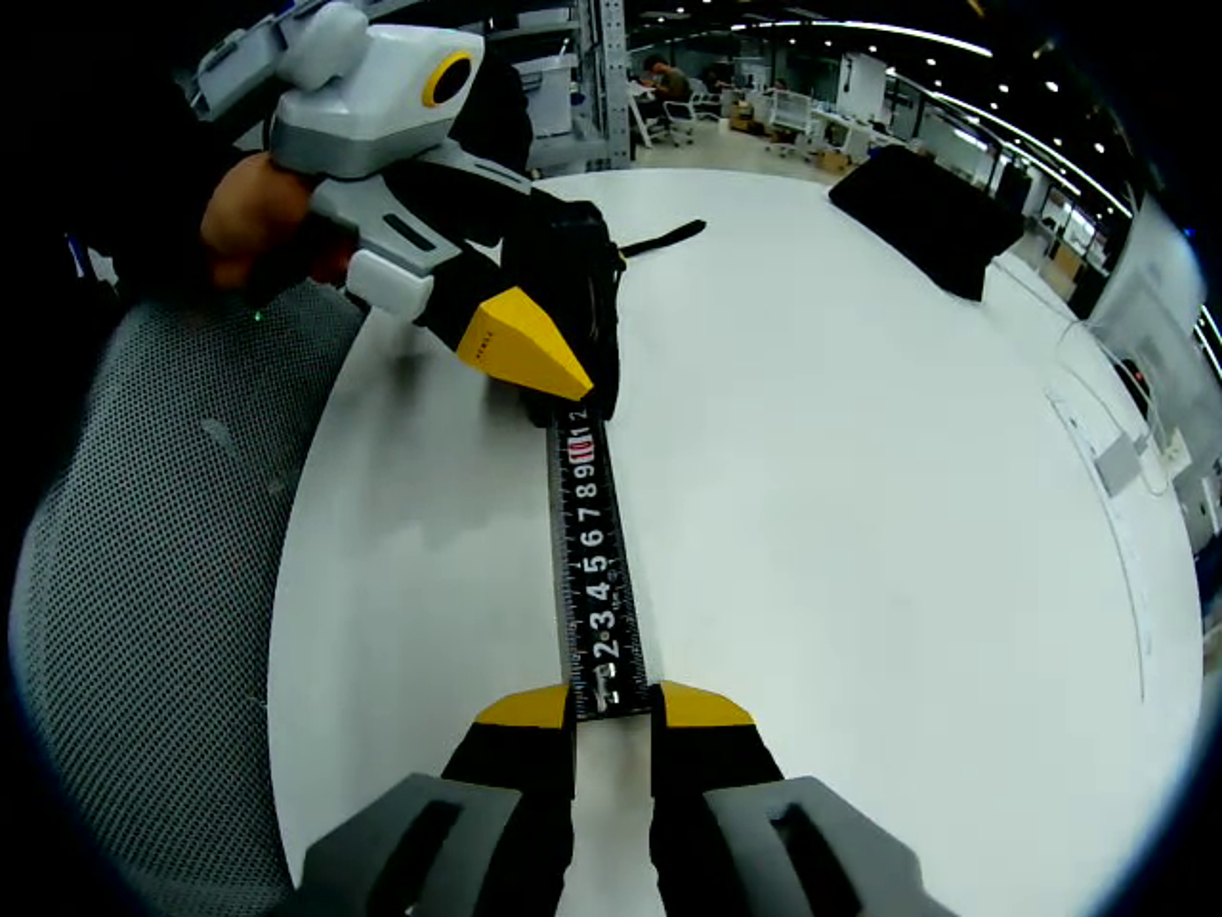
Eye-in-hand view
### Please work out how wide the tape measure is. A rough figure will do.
around 22 millimetres

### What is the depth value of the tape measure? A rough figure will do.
around 110 millimetres

